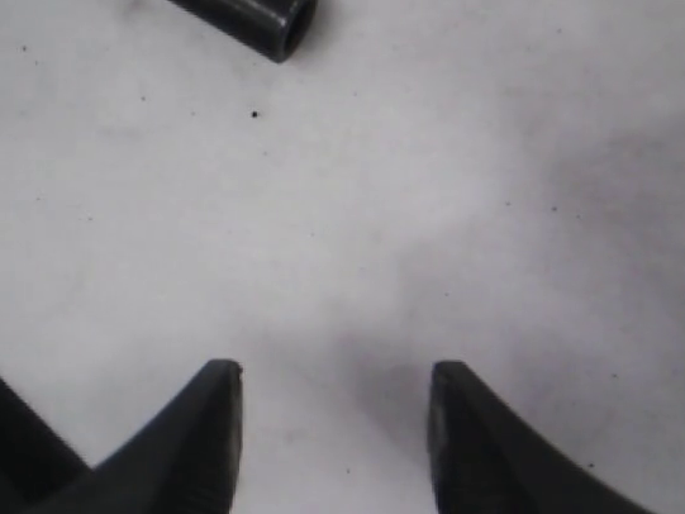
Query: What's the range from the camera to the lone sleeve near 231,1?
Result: roughly 12.3 centimetres
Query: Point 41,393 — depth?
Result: roughly 19.8 centimetres
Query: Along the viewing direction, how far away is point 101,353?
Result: roughly 18.7 centimetres
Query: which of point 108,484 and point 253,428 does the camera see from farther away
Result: point 253,428
